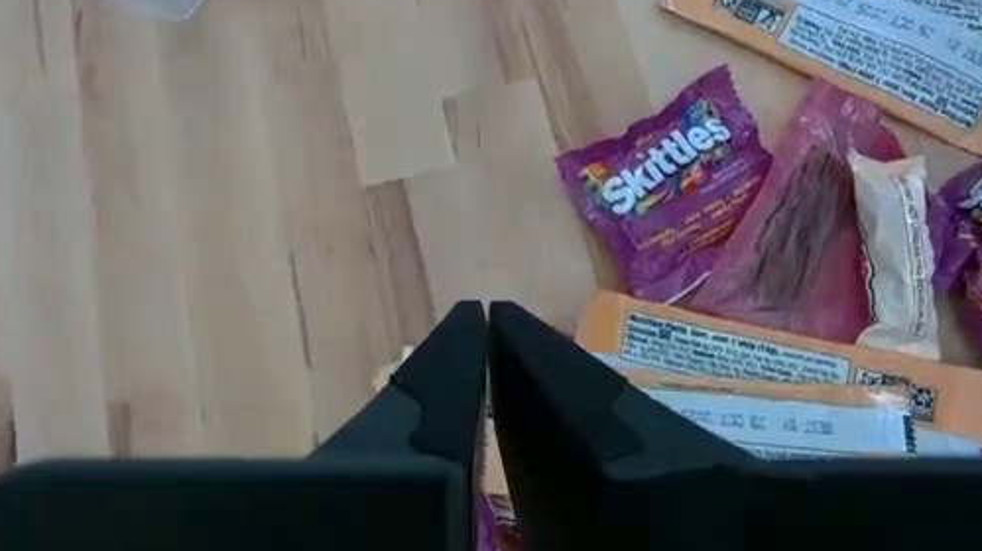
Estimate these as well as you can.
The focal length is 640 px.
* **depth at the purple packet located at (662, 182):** 25.2 centimeters.
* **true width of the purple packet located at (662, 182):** 7.4 centimeters.
